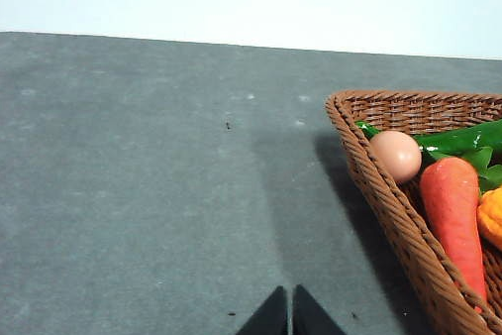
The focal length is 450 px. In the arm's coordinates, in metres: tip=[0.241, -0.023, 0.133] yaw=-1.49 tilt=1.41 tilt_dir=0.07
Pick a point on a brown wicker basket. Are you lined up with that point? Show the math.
Brown wicker basket: at (431, 279)
Going straight down, the gripper lands: below the image
Gap right in the image ~ 0.074 m
Gap up in the image ~ 0.079 m
Image right, in the arm's axes = (cos(yaw), sin(yaw)) = (cos(-1.49), sin(-1.49)) = (0.081, -0.997)
Image up, in the arm's axes = (-sin(yaw), cos(yaw)) = (0.997, 0.081)
Move = gap right * image right + gap up * image up = 0.074 * (0.081, -0.997) + 0.079 * (0.997, 0.081) = (0.085, -0.067) m
Goal = tip + move = (0.241, -0.023) + (0.085, -0.067) = (0.326, -0.090) m
Distance to move = sqrt(0.085**2 + (-0.067)**2) = 0.108 m
Lined up (within 0.02 m)? 0.108 >= 0.02, so no
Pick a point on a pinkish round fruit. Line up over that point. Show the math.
Pinkish round fruit: at (396, 156)
Going straight down, the gripper lands: below the image
Gap right in the image ~ 0.088 m
Gap up in the image ~ 0.230 m
Image right, in the arm's axes = (cos(yaw), sin(yaw)) = (cos(-1.49), sin(-1.49)) = (0.081, -0.997)
Image up, in the arm's axes = (-sin(yaw), cos(yaw)) = (0.997, 0.081)
Move = gap right * image right + gap up * image up = 0.088 * (0.081, -0.997) + 0.230 * (0.997, 0.081) = (0.236, -0.069) m
Goal = tip + move = (0.241, -0.023) + (0.236, -0.069) = (0.477, -0.092) m
Distance to move = sqrt(0.236**2 + (-0.069)**2) = 0.246 m
Lined up already (within 0.02 m)? 0.246 >= 0.02, so no
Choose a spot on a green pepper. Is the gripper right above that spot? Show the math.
Green pepper: at (481, 137)
Going straight down, the gripper lands: below the image
Gap right in the image ~ 0.168 m
Gap up in the image ~ 0.267 m
Image right, in the arm's axes = (cos(yaw), sin(yaw)) = (cos(-1.49), sin(-1.49)) = (0.081, -0.997)
Image up, in the arm's axes = (-sin(yaw), cos(yaw)) = (0.997, 0.081)
Move = gap right * image right + gap up * image up = 0.168 * (0.081, -0.997) + 0.267 * (0.997, 0.081) = (0.280, -0.146) m
Goal = tip + move = (0.241, -0.023) + (0.280, -0.146) = (0.521, -0.169) m
Distance to move = sqrt(0.280**2 + (-0.146)**2) = 0.316 m
Lined up (within 0.02 m)? 0.316 >= 0.02, so no
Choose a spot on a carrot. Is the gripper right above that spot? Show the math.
Carrot: at (454, 214)
Going straight down, the gripper lands: below the image
Gap right in the image ~ 0.114 m
Gap up in the image ~ 0.160 m
Image right, in the arm's axes = (cos(yaw), sin(yaw)) = (cos(-1.49), sin(-1.49)) = (0.081, -0.997)
Image up, in the arm's axes = (-sin(yaw), cos(yaw)) = (0.997, 0.081)
Move = gap right * image right + gap up * image up = 0.114 * (0.081, -0.997) + 0.160 * (0.997, 0.081) = (0.169, -0.101) m
Goal = tip + move = (0.241, -0.023) + (0.169, -0.101) = (0.410, -0.124) m
Distance to move = sqrt(0.169**2 + (-0.101)**2) = 0.197 m
Lined up (within 0.02 m)? 0.197 >= 0.02, so no
